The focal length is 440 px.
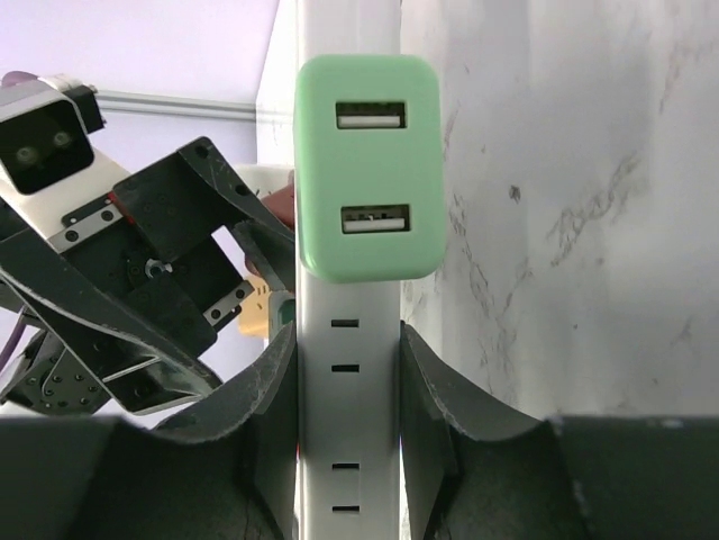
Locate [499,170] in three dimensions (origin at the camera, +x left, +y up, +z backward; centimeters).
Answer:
(-5.2, 3.7, -16.2)

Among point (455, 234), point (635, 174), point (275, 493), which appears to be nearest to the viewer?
point (275, 493)

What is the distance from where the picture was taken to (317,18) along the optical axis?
4.68 inches

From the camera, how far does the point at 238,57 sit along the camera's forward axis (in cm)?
74.3

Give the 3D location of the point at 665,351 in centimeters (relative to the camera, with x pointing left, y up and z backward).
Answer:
(-7.4, -1.9, -10.4)

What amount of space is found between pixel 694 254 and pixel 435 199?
60 millimetres

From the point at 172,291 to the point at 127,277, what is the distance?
0.085ft

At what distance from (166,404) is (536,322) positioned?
6.62 inches

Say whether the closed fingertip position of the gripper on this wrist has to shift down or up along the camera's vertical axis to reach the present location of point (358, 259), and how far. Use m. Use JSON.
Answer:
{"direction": "up", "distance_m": 0.023}

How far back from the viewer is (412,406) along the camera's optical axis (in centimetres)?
10.6

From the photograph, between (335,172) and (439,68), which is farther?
(439,68)

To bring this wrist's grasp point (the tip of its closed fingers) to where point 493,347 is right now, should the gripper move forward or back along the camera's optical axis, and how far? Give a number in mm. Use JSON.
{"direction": "forward", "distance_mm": 19}

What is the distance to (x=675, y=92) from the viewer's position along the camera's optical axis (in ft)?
0.33

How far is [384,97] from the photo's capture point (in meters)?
0.10

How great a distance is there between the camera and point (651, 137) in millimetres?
106

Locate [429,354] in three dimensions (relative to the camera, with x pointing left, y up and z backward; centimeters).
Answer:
(-1.8, -2.1, -11.2)

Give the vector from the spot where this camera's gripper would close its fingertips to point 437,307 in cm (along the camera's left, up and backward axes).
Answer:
(-4.0, 0.4, -5.9)

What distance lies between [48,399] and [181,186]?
18.7 cm

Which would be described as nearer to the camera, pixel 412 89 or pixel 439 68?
pixel 412 89

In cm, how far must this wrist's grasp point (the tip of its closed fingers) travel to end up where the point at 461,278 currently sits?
6.3

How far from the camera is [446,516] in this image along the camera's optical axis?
7.1cm

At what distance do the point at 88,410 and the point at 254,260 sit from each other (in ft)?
0.59

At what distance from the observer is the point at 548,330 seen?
0.459 feet

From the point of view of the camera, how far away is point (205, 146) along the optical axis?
0.825 feet

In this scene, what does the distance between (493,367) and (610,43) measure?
0.366 feet

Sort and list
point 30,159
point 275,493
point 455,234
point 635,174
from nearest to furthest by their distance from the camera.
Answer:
point 275,493 < point 635,174 < point 455,234 < point 30,159

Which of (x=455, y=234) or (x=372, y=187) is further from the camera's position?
(x=455, y=234)
